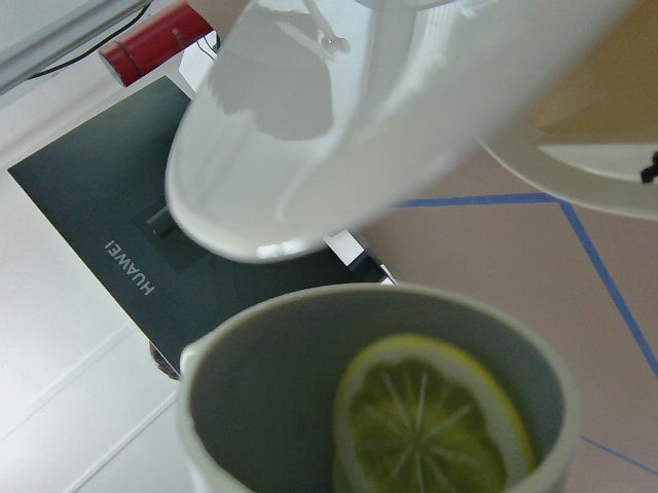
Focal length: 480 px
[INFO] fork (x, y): Not in the image.
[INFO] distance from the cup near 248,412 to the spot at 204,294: 64 cm.
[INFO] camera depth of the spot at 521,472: 13 cm.
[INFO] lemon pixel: 432,432
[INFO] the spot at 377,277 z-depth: 92 cm.
